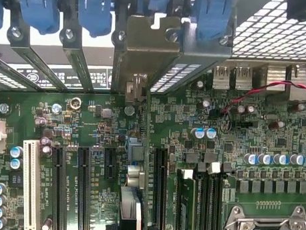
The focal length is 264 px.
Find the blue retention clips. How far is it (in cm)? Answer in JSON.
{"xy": [94, 10], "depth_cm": 8.8}
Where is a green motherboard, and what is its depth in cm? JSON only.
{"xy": [74, 115], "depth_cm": 20.7}
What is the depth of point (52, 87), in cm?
19.3
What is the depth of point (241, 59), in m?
0.177
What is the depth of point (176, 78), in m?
0.148
